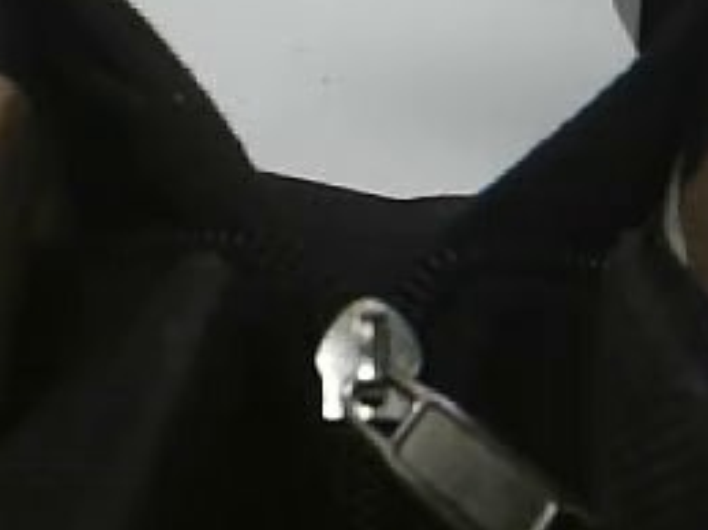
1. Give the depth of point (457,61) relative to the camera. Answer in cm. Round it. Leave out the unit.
35
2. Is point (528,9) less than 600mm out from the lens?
yes
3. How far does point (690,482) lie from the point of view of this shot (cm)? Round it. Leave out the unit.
9
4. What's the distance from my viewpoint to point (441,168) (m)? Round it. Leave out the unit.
0.34
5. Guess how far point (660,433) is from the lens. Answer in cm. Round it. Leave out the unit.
10
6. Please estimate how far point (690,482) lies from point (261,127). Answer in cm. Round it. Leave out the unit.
27
